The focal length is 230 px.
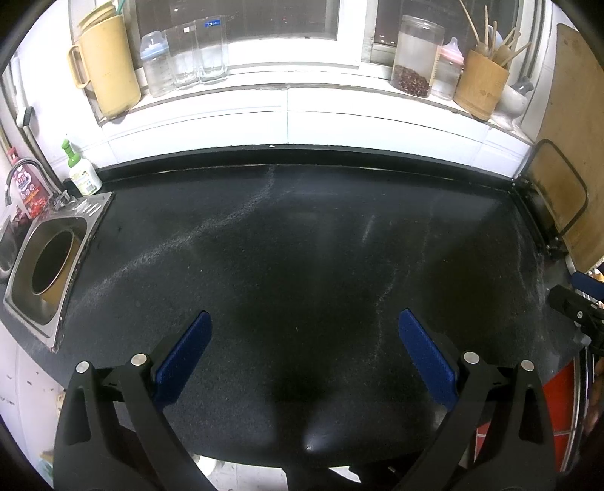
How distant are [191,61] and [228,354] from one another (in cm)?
53.3

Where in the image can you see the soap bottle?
(85, 175)

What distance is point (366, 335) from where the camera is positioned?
0.273 metres

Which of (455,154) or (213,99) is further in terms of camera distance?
(455,154)

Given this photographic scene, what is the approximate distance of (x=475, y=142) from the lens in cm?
38.0

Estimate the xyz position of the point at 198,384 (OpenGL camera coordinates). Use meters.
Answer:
(-0.129, -0.173, -0.229)

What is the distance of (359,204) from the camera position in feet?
1.300

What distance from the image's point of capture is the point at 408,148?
1.397 ft

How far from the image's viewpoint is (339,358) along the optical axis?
10.11 inches

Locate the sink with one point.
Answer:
(87, 219)

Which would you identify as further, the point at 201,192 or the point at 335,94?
the point at 201,192

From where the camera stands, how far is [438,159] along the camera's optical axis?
434 mm

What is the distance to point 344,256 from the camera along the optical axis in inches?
13.30

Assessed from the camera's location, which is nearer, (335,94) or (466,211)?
(335,94)

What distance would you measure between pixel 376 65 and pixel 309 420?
1.977 ft

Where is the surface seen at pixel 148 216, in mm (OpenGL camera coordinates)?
(-299, 55, -378)

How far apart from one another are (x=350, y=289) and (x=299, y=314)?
0.079 metres

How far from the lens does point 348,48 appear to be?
1.055 ft

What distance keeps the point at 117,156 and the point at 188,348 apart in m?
0.585
